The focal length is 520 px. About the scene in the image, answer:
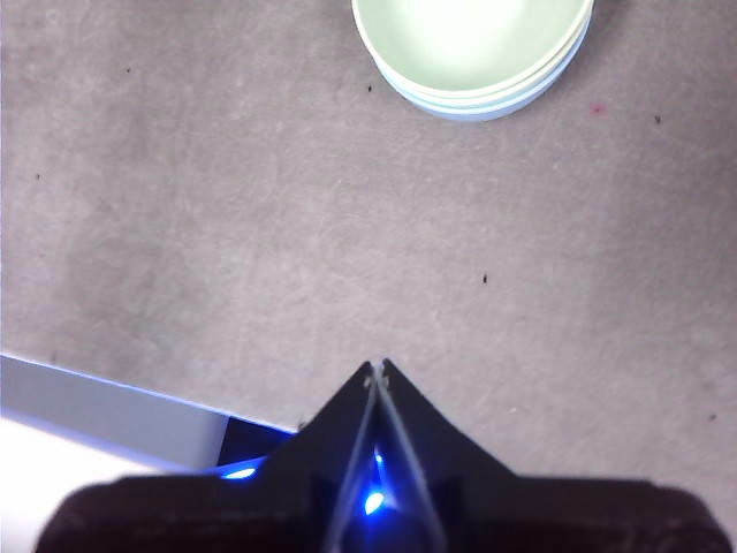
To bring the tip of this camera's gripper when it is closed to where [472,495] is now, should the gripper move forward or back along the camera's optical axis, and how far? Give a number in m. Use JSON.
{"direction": "back", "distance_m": 0.078}

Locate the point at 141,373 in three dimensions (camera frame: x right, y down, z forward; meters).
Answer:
(-0.184, 0.077, 0.406)

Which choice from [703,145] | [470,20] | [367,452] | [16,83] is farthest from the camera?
[16,83]

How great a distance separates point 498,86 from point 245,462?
0.31 m

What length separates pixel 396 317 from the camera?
0.36 meters

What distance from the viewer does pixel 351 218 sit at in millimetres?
381

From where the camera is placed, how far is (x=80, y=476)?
410 millimetres

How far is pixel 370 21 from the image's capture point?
0.31m

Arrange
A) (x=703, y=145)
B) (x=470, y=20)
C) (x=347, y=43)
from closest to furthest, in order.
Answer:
(x=703, y=145) < (x=470, y=20) < (x=347, y=43)

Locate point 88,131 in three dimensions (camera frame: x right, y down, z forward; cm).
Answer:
(-24.8, -12.2, 44.7)

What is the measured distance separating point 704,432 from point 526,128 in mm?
220

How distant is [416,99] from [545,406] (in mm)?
209

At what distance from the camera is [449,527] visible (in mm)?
65

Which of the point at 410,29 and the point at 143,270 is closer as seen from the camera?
the point at 410,29

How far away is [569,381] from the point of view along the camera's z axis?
33.1cm

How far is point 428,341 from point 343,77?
8.24 inches

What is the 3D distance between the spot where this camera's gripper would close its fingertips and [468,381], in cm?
22.5

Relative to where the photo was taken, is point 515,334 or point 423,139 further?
point 423,139

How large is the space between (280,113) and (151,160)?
0.382 feet

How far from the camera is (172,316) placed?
15.98 inches

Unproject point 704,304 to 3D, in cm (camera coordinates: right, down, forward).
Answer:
(19.9, 1.8, 31.8)

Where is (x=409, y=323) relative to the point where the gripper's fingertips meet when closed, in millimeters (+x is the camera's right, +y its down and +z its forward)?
(22, 8, 227)

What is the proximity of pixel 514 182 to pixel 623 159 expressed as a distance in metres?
0.07

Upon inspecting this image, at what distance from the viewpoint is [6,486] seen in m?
0.43

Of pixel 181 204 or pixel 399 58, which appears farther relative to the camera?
pixel 181 204

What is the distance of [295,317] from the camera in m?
0.38

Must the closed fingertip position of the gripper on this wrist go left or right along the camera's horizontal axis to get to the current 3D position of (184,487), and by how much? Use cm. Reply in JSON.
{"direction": "left", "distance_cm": 2.1}
